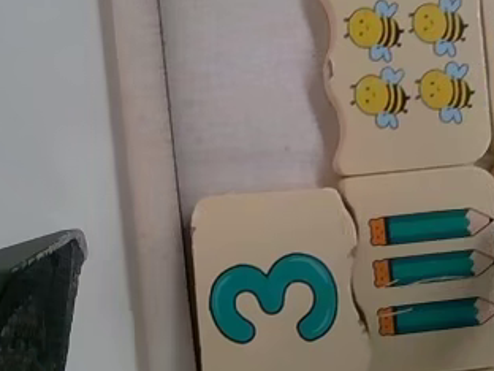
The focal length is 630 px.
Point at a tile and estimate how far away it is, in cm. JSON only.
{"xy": [279, 325], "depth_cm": 10.4}
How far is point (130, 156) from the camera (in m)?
0.108
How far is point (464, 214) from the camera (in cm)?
10.8
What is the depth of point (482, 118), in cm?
10.9
